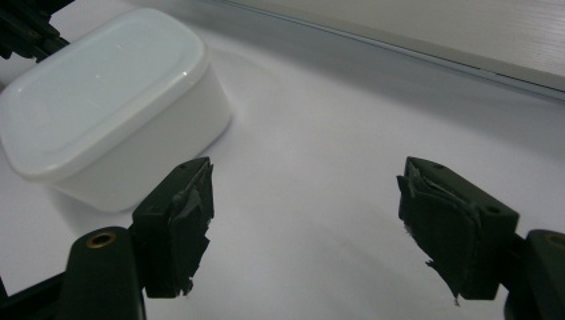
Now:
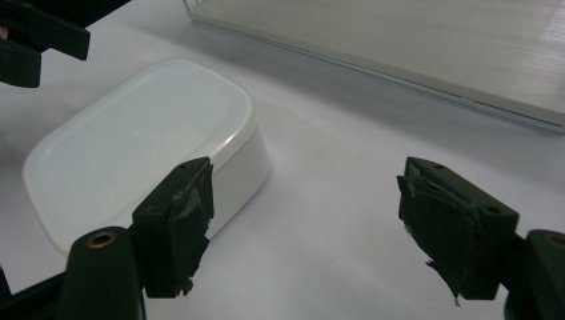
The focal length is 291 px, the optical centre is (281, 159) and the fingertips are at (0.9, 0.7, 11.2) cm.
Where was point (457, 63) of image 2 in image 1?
[476, 31]
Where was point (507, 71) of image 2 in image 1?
[533, 39]
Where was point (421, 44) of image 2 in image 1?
[434, 11]
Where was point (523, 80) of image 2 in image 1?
[551, 49]
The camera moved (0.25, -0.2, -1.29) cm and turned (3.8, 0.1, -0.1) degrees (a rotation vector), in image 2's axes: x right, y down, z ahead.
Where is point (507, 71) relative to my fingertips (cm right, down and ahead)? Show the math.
In image 1: (533, 39)
Lens distortion: small
Without the rotation = (533, 39) rotated by (-3.8, -0.1, 0.1) degrees = (526, 62)
Parallax in x = 526 - 507 = 19 px
Pixels from centre = 526 - 281 = 245 px
Depth = (focal length * move right - pixels from centre * move ahead) / parallax = (291 * 0.25 - 245 * (-1.29)) / 19 = (72.75 - (-316.05)) / 19 = 388.8 / 19 = 20.5 cm
Right of the camera: about 16.1 cm
Down from the camera: about -6.3 cm
From the fingertips = (right, down, depth) - fingertips = (16.1, -6.3, 20.5) - (0.9, 0.7, 11.2) = (15.2, -7.0, 9.3) cm
If I closed now, would that point be between the fingertips? no
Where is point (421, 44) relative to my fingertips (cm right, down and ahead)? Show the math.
In image 1: (434, 11)
Lens distortion: small
Without the rotation = (434, 11) rotated by (-3.8, -0.1, 0.1) degrees = (429, 35)
Parallax in y = 35 - 44 = -9 px, too small to triangulate
Depth: about 23.7 cm
Right of the camera: about 11.5 cm
Down from the camera: about -9.5 cm
From the fingertips = (right, down, depth) - fingertips = (11.5, -9.5, 23.7) - (0.9, 0.7, 11.2) = (10.6, -10.2, 12.5) cm
If I closed now, would that point be between the fingertips? no
